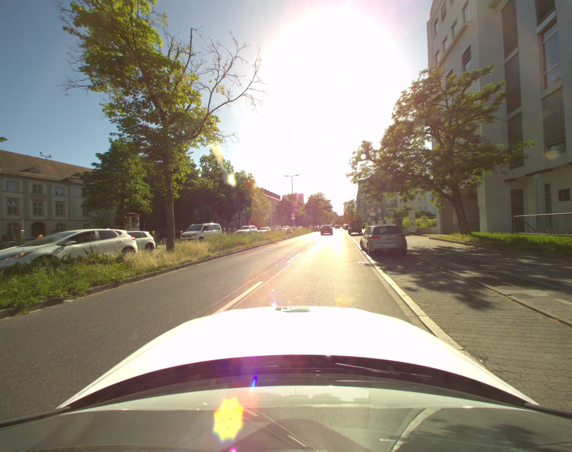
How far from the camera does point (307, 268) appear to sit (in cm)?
761

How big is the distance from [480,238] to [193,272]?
14666 mm

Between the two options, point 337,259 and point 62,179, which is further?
point 62,179

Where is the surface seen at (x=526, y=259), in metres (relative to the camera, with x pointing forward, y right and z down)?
(6.99, 7.73, 1.12)

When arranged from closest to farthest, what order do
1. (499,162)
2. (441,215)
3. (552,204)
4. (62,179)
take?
(499,162) → (552,204) → (441,215) → (62,179)

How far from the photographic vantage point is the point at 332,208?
68147mm

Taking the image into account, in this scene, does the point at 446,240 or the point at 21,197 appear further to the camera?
the point at 21,197

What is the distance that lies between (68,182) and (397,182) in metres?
63.6

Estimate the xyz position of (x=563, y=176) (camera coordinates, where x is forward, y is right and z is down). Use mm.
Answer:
(11925, 15256, -2646)

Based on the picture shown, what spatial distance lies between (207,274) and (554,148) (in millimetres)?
18296

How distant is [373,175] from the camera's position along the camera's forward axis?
49.9 feet

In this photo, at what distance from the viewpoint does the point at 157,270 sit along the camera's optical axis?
23.4ft

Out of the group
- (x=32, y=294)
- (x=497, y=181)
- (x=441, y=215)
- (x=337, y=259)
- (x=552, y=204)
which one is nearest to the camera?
(x=32, y=294)

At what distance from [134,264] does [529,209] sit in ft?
72.8

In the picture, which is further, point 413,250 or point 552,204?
point 552,204

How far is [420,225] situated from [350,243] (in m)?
13.6

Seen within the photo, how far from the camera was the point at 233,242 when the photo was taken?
13.0 meters

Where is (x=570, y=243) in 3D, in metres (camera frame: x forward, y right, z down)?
(7.54, 9.89, 0.65)

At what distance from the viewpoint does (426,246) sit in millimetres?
12122

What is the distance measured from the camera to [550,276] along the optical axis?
5036 mm

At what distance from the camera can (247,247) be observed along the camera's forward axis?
46.1 feet

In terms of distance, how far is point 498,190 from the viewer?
47.7ft

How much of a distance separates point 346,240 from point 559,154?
46.0 ft
